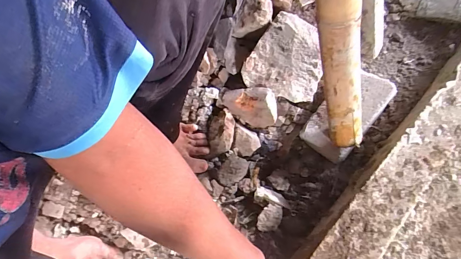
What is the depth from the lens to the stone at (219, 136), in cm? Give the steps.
Edge pixels: (223, 108), (217, 156)
Real size parallel to the image plane: about 9.8 cm
Apparent size = sqrt((223 - 217)^2 + (156 - 108)^2) = 48 px
Focal length: about 310 px
Distance = focal length * real size / apparent size = 310 * 9.8 / 48 = 63.3 cm
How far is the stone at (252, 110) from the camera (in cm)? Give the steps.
Edge pixels: (221, 103), (276, 103)
Real size parallel to the image plane: about 11.5 cm
Apparent size = 276 - 221 = 55 px
Distance = focal length * real size / apparent size = 310 * 11.5 / 55 = 64.8 cm
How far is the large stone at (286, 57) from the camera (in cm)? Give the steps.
Edge pixels: (302, 19), (276, 96)
Real size parallel to the image plane: about 17.7 cm
Apparent size = sqrt((302 - 276)^2 + (96 - 19)^2) = 81 px
Distance = focal length * real size / apparent size = 310 * 17.7 / 81 = 67.7 cm
